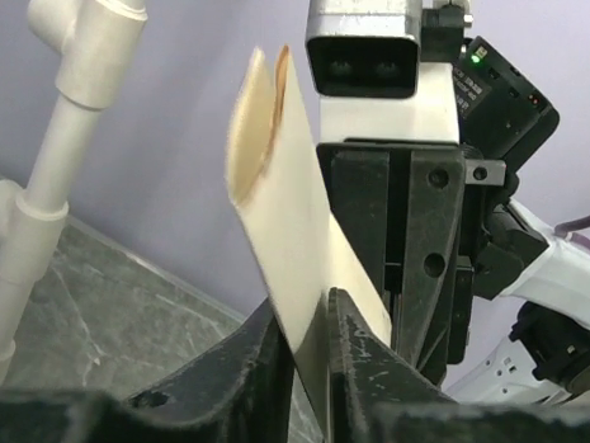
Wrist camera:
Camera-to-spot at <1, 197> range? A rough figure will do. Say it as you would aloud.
Three hundred eighty-six millimetres.

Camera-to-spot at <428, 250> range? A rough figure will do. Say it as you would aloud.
Two hundred seven millimetres.

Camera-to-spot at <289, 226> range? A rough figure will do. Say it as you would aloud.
One hundred seventeen millimetres.

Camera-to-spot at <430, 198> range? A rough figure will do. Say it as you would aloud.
Two hundred nine millimetres.

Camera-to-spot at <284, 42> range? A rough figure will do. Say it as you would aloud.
Seven hundred thirty-two millimetres.

